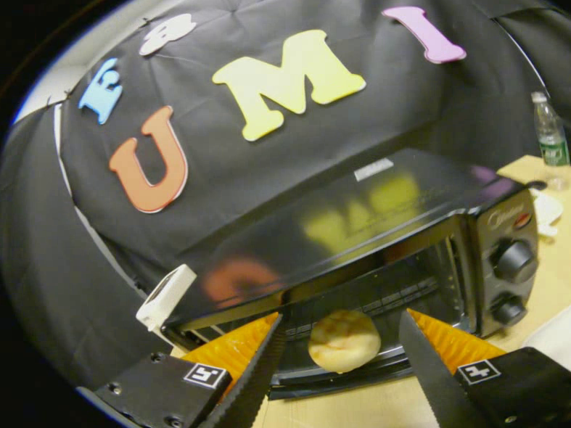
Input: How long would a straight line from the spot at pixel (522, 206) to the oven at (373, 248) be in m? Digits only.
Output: 0.110
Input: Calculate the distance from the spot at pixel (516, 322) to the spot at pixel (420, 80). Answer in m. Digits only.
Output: 0.628
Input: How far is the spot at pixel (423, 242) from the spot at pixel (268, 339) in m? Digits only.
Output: 0.111
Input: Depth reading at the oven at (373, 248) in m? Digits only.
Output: 0.131
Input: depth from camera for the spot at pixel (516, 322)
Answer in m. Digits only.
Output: 0.110
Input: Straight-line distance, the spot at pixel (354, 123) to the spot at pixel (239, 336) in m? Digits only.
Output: 0.545
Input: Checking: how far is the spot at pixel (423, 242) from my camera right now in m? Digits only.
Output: 0.120
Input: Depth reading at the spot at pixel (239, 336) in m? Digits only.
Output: 0.115
